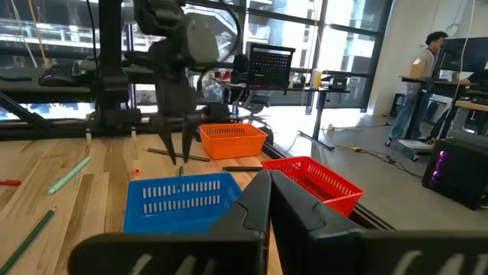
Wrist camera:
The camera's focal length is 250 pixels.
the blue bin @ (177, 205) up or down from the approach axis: down
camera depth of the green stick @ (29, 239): 30 cm
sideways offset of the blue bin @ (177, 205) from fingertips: left by 12 cm
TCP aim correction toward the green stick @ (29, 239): left by 28 cm, down by 17 cm
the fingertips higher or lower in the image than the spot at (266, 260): higher
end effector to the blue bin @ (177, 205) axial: 22 cm
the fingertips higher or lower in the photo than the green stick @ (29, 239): higher
